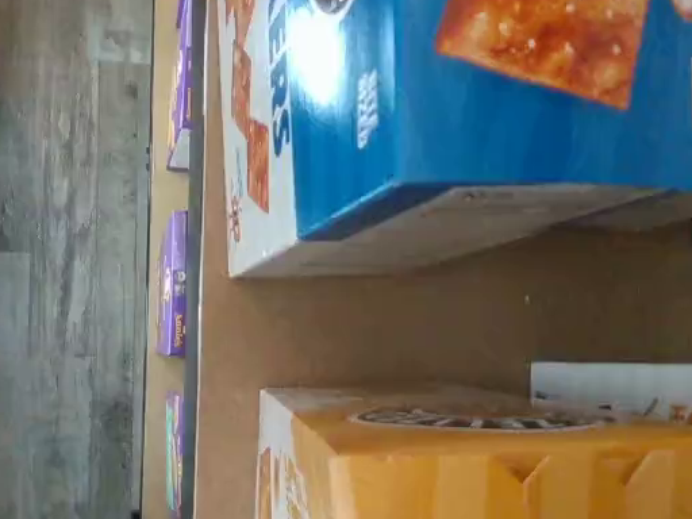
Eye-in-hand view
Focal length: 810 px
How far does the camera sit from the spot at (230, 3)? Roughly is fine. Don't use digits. thirty centimetres
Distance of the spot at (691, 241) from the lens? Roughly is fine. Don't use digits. forty centimetres
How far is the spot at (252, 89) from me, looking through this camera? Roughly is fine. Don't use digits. twenty-six centimetres
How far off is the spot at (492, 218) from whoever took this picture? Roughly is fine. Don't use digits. eighteen centimetres
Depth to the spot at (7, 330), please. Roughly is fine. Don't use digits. ninety-eight centimetres
